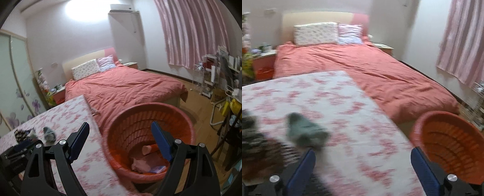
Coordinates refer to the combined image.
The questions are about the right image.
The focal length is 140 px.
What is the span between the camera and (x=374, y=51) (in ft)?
6.349

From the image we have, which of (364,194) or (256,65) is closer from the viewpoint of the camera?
(364,194)

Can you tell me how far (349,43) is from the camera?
83.98 inches

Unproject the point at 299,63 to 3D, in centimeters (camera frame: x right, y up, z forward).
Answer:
(-61.2, 34.8, 126.2)

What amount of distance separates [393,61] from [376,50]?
1.421ft

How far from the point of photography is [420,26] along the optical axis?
2621 millimetres

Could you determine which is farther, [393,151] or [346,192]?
[393,151]

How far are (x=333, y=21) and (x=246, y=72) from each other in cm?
158.2

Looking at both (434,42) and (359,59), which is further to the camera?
(434,42)

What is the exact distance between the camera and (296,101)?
1.071ft

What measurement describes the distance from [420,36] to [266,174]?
10.552 feet

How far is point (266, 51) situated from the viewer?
170.3 cm

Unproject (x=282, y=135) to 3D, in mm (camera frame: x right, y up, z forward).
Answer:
(-151, -66, 228)

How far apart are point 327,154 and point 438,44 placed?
2868 mm

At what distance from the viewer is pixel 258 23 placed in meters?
1.514

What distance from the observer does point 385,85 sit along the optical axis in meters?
1.040

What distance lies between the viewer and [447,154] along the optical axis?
414 mm
